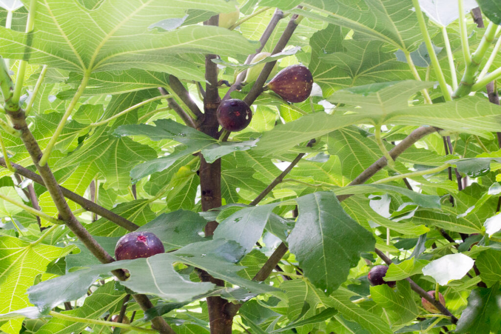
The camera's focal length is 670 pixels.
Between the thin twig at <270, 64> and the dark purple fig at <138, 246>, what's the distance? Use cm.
26.6 cm.
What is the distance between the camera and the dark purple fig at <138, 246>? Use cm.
62.3 cm.
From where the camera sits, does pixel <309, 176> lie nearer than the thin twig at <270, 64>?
No.
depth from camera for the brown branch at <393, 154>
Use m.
0.707 m.
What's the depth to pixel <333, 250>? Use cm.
57.5 cm.
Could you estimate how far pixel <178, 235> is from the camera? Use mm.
690 mm.
